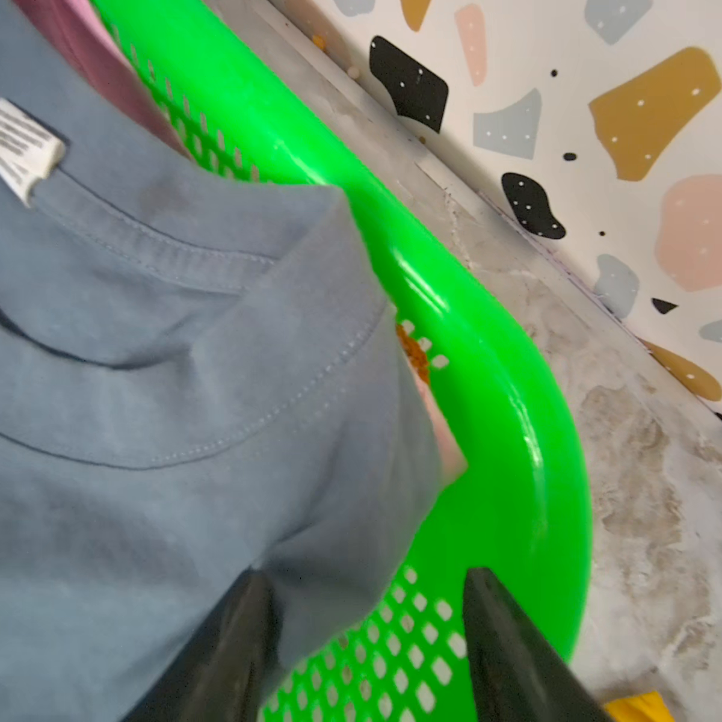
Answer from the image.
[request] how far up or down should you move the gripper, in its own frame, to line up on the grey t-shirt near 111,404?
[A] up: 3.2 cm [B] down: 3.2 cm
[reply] [A]
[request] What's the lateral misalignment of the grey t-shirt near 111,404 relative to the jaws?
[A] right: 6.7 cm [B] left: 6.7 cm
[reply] [B]
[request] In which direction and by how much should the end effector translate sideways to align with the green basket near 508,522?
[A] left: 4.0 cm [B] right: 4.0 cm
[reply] [B]
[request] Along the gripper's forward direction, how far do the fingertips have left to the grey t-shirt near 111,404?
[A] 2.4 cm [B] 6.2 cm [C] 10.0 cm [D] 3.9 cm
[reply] [A]
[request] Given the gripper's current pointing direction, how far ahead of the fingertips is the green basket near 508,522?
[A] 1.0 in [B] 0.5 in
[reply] [A]
